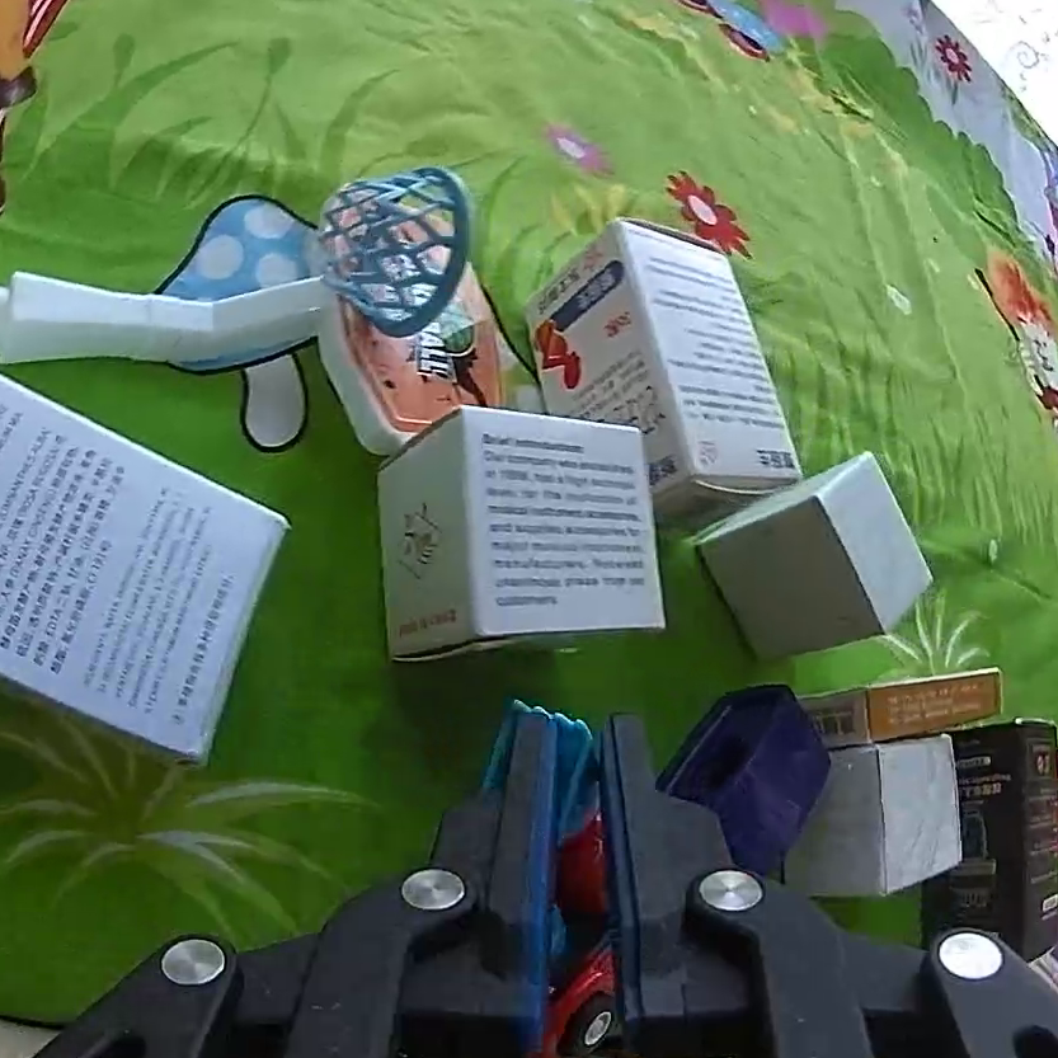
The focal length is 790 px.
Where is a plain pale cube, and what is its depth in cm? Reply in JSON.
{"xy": [813, 555], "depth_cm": 18.6}
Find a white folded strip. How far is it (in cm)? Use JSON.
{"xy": [114, 319], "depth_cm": 13.0}
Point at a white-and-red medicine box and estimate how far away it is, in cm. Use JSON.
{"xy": [659, 365], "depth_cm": 16.3}
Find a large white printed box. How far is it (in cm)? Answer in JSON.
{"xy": [13, 529], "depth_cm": 9.3}
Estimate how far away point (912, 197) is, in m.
0.408
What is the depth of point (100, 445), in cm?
10.4
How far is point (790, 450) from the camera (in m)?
0.180
